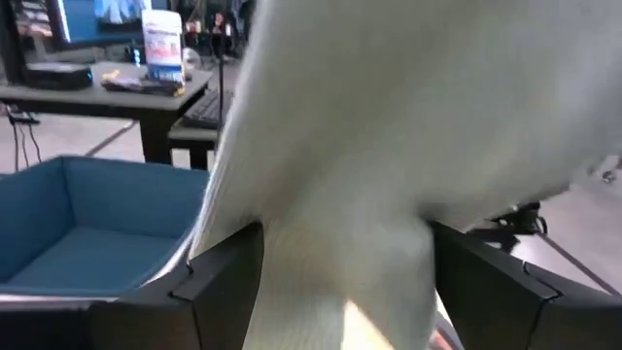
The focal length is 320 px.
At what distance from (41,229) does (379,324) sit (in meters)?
0.59

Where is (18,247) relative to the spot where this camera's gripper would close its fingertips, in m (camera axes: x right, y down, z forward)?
(-0.435, 0.080, 0.340)

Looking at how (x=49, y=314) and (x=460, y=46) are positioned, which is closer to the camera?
(x=49, y=314)

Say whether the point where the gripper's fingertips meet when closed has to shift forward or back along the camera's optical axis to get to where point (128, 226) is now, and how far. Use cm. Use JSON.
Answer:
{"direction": "forward", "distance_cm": 43.6}

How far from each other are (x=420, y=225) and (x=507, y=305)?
0.119ft

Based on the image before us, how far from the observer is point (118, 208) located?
53.9 cm

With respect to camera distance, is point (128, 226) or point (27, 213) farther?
point (128, 226)

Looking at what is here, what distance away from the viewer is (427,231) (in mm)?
100

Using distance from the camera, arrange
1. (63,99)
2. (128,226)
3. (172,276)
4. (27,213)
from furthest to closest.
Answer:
(63,99)
(128,226)
(27,213)
(172,276)

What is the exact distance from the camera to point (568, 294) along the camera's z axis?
6.0 centimetres

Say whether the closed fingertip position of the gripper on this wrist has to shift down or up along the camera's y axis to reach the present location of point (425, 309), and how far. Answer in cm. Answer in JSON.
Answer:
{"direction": "down", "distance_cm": 2.2}

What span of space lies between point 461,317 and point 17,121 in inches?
46.93

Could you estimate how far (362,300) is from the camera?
0.340 ft

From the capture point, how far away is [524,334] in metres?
0.06

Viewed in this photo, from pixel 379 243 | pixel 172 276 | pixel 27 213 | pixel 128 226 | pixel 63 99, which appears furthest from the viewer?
pixel 63 99

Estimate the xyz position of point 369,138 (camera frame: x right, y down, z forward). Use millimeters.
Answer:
(16, -11, 90)

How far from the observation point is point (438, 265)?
0.316ft

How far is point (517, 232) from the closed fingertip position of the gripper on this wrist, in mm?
751

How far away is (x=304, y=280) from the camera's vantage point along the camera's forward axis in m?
0.11

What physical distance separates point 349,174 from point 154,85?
989 mm

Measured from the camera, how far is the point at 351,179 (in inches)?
3.76

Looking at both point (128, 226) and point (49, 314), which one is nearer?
point (49, 314)

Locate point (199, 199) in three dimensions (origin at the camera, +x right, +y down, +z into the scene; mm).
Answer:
(-190, 36, 524)

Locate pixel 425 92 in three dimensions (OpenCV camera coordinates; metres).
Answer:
(0.030, -0.023, 0.084)

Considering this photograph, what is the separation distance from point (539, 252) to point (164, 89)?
2.49 meters

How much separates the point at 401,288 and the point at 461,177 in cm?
3.9

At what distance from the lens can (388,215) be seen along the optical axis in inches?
3.89
